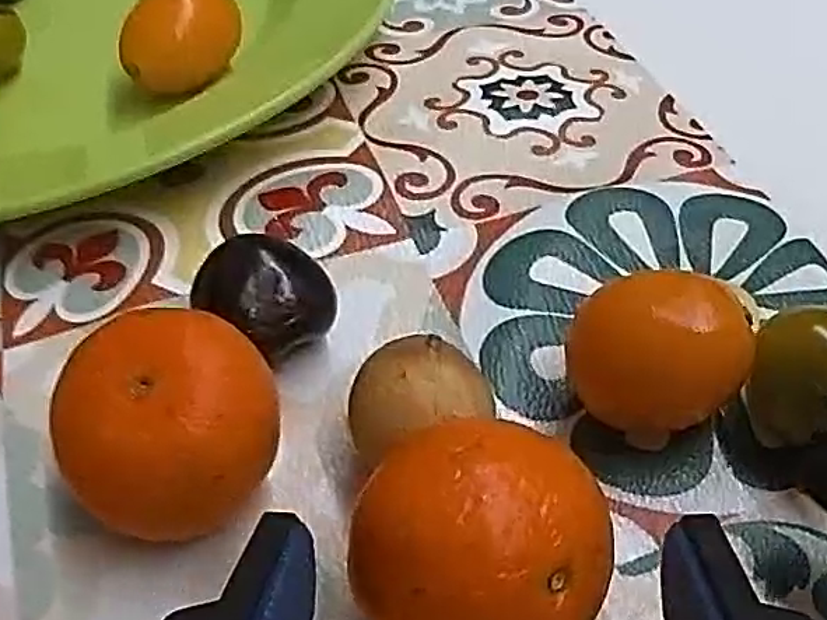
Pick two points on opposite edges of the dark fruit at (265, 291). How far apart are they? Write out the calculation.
Real span ~ 2.8 cm
Opposite edges: (211, 253), (325, 332)
Span in pixels = sqrt((325 - 211)**2 + (332 - 253)**2) = 139 px
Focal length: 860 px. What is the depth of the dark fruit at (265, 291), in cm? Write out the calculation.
Depth = focal length * real span / span in pixels = 860 * 2.8 / 139 = 17.3 cm
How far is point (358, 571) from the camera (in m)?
0.118
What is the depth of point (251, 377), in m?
0.140
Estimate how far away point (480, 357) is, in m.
0.178
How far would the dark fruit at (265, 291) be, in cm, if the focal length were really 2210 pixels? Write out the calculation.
Depth = focal length * real span / span in pixels = 2210 * 2.8 / 139 = 44.5 cm
